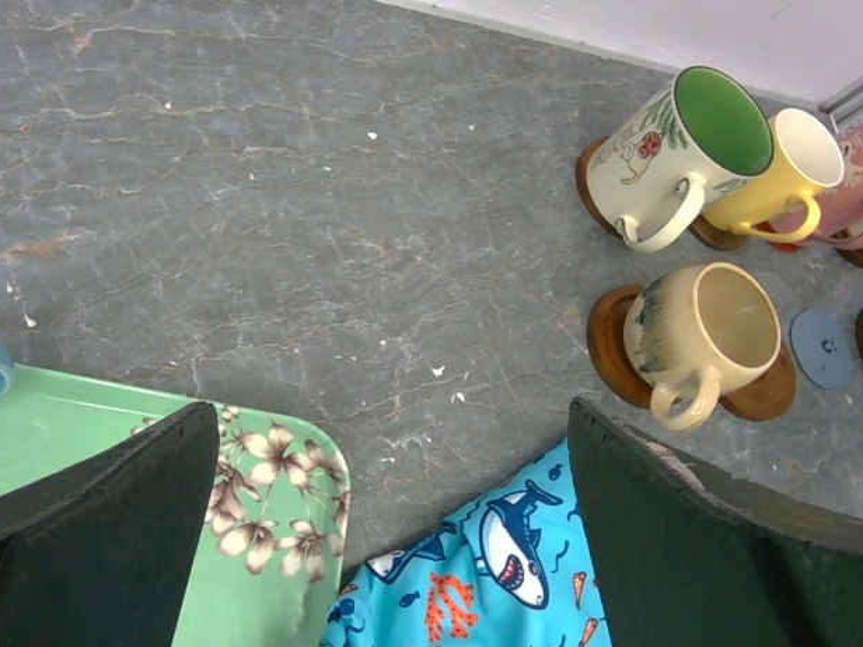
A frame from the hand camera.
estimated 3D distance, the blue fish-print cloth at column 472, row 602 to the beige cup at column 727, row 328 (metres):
0.289
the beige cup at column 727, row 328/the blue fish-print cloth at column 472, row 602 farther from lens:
beige cup
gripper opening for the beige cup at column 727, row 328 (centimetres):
11.1
